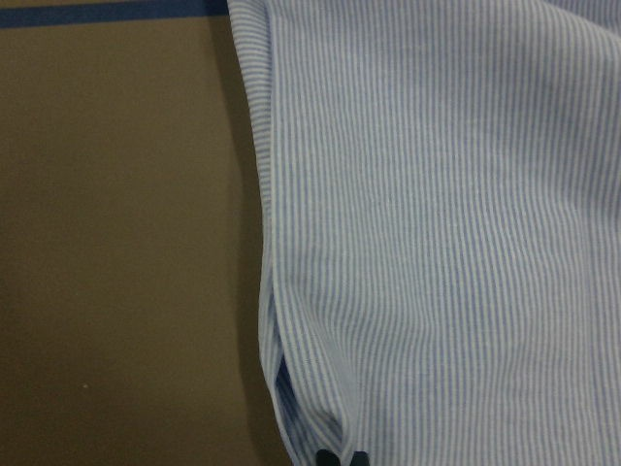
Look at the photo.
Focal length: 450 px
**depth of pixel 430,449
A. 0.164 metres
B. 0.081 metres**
A.

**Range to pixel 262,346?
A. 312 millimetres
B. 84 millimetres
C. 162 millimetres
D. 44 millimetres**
C.

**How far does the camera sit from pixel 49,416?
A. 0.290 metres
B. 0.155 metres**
B.

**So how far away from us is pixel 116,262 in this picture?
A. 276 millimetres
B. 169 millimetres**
B.

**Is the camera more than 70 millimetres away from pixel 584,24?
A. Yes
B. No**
A.

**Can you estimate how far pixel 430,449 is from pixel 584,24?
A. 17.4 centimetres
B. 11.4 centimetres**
A.

